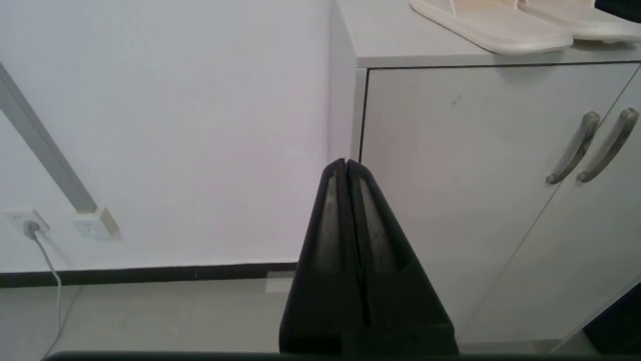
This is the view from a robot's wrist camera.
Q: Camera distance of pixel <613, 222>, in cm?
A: Maybe 39.4 cm.
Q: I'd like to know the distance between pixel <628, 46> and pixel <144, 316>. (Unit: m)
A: 0.924 m
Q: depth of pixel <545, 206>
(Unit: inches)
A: Its depth is about 14.3 in.
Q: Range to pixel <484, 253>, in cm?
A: Roughly 41.6 cm.
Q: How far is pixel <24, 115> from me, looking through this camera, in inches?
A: Roughly 20.2 in from the viewpoint.
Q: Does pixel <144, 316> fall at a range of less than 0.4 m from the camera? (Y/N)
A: N
